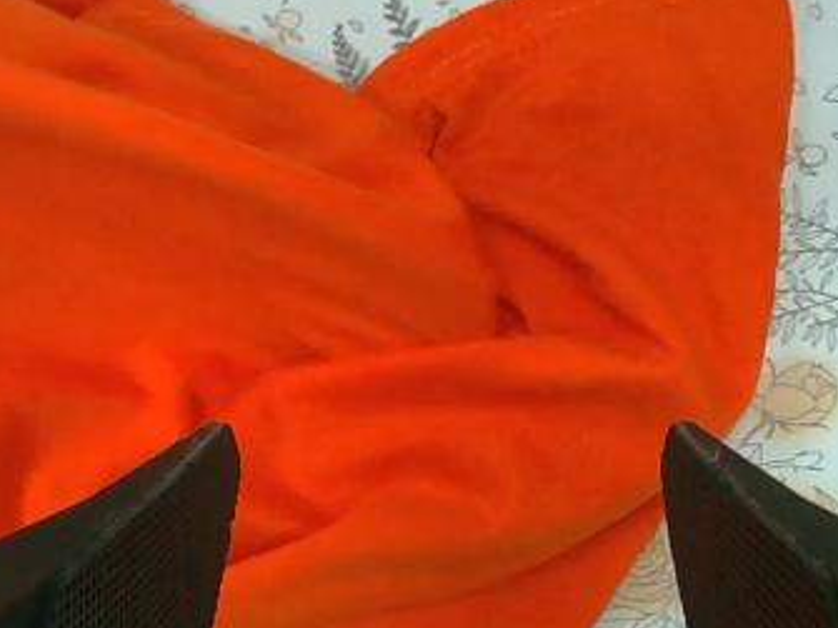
Camera view: the cloth at (1, 226) left or right of the gripper? Reply in plain English.
Left, as far as I can tell.

Estimate how much forward motion is left before the fingertips draw level with the cloth at (1, 226). (Unit: meters) Reply in plain English.
0.105m ahead.

